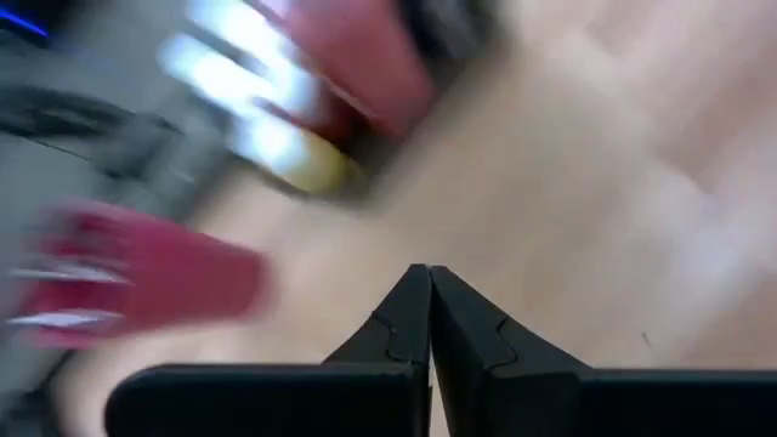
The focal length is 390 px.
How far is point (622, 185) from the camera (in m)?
0.23
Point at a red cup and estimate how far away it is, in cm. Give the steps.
Location: (147, 279)
Edges: (121, 208), (145, 330)
Apparent size = √((145 - 121)² + (330 - 208)²) = 124 px
True size ≈ 7.3 cm
Depth = focal length × true size / apparent size = 390 × 7.3 / 124 = 23.0 cm
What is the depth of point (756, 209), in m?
0.21
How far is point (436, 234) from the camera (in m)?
0.26
